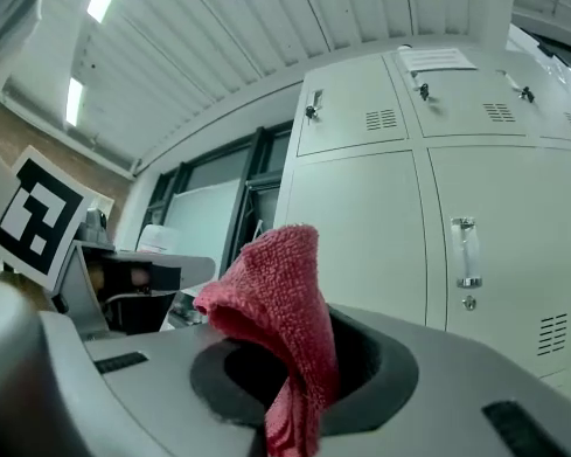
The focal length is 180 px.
Nearer to camera: the point at 462,221, or the cloth at pixel 274,309? Answer: The cloth at pixel 274,309
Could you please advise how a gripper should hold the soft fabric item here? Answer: Pinch a fold firmly and lift slowly
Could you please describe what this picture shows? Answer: A reddish-pink cloth is held up in front of the camera in a room with pale metal lockers, dark-framed windows, a black-and-white square marker and a ribbed white ceiling.
dist the locker doors at pixel 369,237 to the cloth at pixel 274,309 in centimetres? Don't use digits. Answer: Twenty-five centimetres
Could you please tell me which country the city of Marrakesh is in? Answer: Morocco
Answer this for the image: the point at 176,182 closer to the camera than the locker doors at pixel 369,237? Yes or no? Answer: No
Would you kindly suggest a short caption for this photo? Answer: Gripper holding a cloth near lockers
